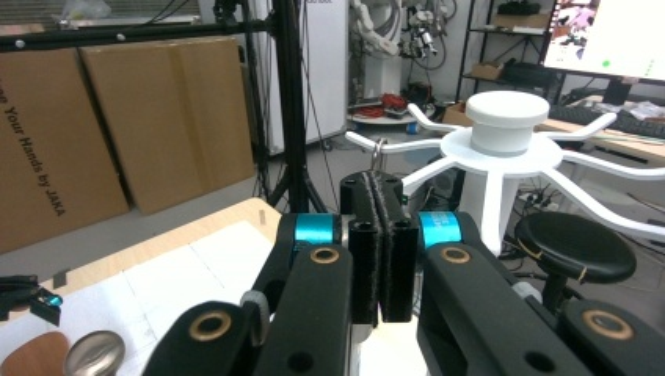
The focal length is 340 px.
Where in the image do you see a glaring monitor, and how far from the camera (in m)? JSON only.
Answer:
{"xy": [612, 35], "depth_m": 1.292}

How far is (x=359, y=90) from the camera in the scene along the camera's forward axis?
3323 millimetres

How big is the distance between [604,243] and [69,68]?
7.355 ft

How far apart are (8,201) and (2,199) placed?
2.3 centimetres

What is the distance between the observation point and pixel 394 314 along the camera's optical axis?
0.288ft

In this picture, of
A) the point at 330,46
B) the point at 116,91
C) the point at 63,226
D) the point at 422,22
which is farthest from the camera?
the point at 422,22

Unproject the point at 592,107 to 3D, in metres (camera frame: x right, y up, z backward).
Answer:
(1.110, 0.342, -1.448)

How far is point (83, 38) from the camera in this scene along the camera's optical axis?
1.05 meters

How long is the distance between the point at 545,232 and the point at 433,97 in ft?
8.79

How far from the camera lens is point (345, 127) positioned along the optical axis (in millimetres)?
2981

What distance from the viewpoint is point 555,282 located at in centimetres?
107.8

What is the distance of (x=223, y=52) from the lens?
6.351ft

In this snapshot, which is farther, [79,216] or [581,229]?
[79,216]

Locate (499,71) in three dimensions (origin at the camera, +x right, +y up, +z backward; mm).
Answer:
(1433, 998, -2918)

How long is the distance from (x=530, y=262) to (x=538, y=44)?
2104mm

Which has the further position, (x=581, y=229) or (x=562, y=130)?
(x=562, y=130)

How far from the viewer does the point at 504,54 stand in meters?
3.02

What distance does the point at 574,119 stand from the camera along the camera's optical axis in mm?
1388
